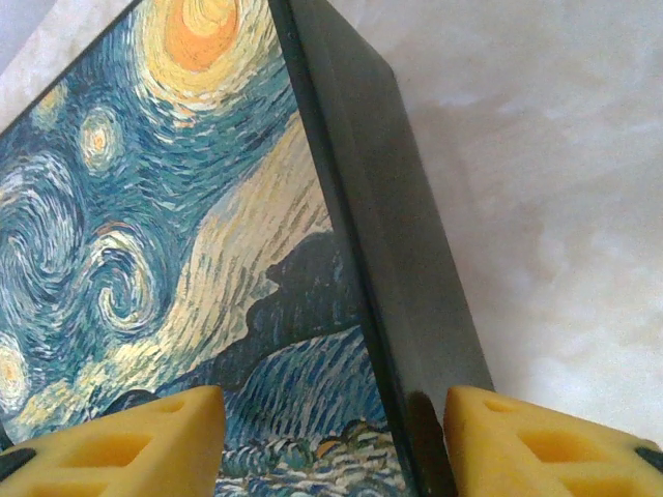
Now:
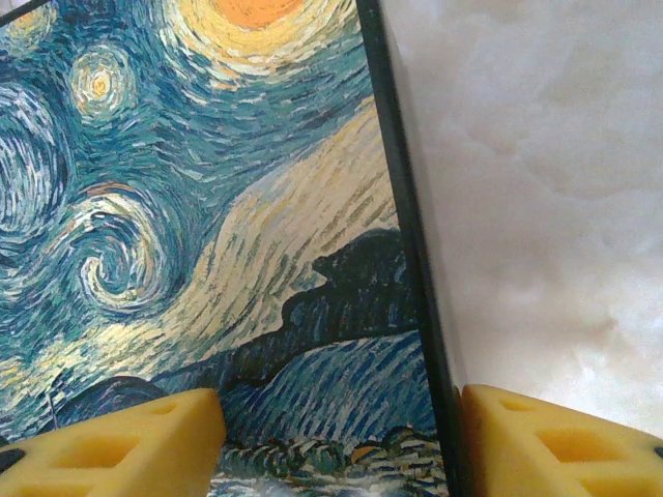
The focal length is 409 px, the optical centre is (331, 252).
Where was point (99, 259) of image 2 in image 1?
moved
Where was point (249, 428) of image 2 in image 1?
moved
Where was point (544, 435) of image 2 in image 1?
on the gripper
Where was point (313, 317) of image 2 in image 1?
moved
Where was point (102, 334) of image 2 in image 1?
moved
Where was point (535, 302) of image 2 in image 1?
hidden
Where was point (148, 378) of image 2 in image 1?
moved
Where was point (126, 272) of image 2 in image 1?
moved
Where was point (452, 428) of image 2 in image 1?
on the gripper
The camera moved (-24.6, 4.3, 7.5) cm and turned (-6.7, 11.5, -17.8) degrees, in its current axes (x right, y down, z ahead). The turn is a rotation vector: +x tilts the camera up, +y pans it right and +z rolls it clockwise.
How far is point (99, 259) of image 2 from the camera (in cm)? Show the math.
Same point in image 1: it moved, so can't triangulate
Estimated depth ≈ 10.6 cm
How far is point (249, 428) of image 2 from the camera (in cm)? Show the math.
Same point in image 1: it moved, so can't triangulate
Estimated depth ≈ 9.3 cm
